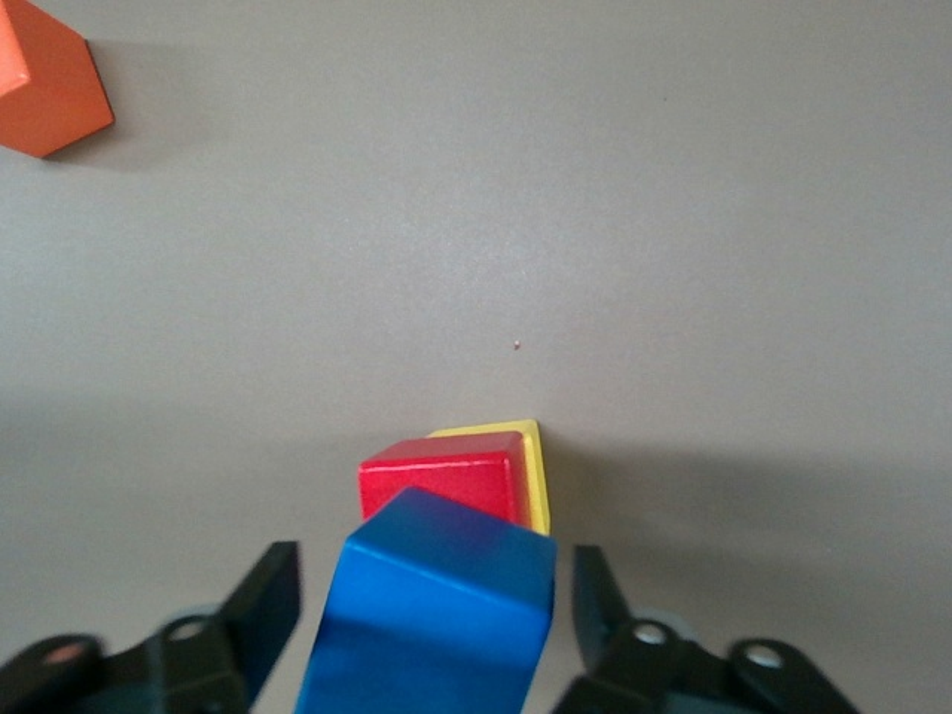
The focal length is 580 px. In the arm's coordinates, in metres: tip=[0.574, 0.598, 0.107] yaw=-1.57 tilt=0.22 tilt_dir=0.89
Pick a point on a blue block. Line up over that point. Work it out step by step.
Blue block: pixel (435, 625)
Where the gripper would land: (441, 568)
Gap right in the image ≈ 0.008 m
Gap up in the image ≈ 0.001 m
Image right, in the arm's axes = (cos(yaw), sin(yaw)) = (cos(-1.57), sin(-1.57)) = (0.001, -1.000)
Image up, in the arm's axes = (-sin(yaw), cos(yaw)) = (1.000, 0.001)
Move = gap right · image right + gap up · image up = 0.008 · (0.001, -1.000) + 0.001 · (1.000, 0.001) = (0.001, -0.008) m
New position = tip + move = (0.574, 0.598) + (0.001, -0.008) = (0.575, 0.590) m
Distance to move = √(0.001² + (-0.008)²) = 0.008 m
Lined up to begin with (within 0.02 m)? 0.008 < 0.02, so yes
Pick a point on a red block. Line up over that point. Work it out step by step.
Red block: pixel (473, 469)
Where the gripper would land: (441, 568)
Gap right in the image ≈ 0.008 m
Gap up in the image ≈ 0.026 m
Image right, in the arm's axes = (cos(yaw), sin(yaw)) = (cos(-1.57), sin(-1.57)) = (0.001, -1.000)
Image up, in the arm's axes = (-sin(yaw), cos(yaw)) = (1.000, 0.001)
Move = gap right · image right + gap up · image up = 0.008 · (0.001, -1.000) + 0.026 · (1.000, 0.001) = (0.026, -0.008) m
New position = tip + move = (0.574, 0.598) + (0.026, -0.008) = (0.600, 0.590) m
Distance to move = √(0.026² + (-0.008)²) = 0.027 m
Lined up to begin with (within 0.02 m)? 0.027 ≥ 0.02, so no
